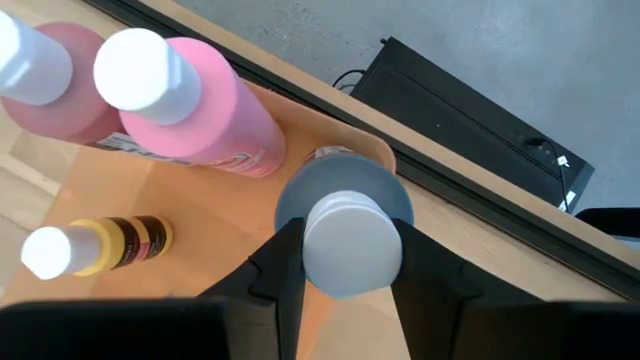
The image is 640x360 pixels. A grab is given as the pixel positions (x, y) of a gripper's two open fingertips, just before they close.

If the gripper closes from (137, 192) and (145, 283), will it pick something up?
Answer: No

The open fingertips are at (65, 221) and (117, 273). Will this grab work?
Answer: Yes

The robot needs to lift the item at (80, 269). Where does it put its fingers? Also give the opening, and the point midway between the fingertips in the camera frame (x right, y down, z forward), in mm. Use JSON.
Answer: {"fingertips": [[88, 201], [98, 290]], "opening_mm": 54, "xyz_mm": [-135, 41, 194]}

